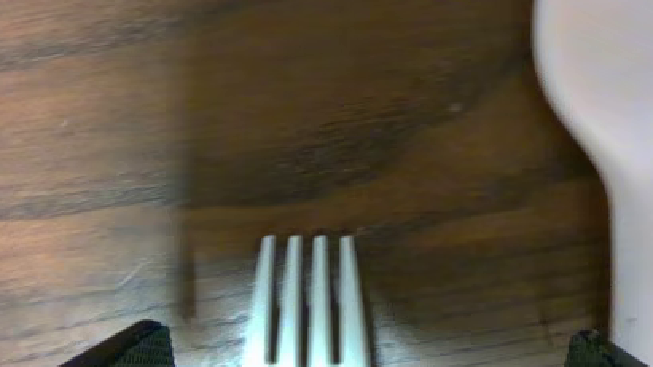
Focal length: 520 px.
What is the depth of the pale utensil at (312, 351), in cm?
10.6
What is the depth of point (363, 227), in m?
0.104
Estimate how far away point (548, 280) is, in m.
0.105
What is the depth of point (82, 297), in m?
0.108
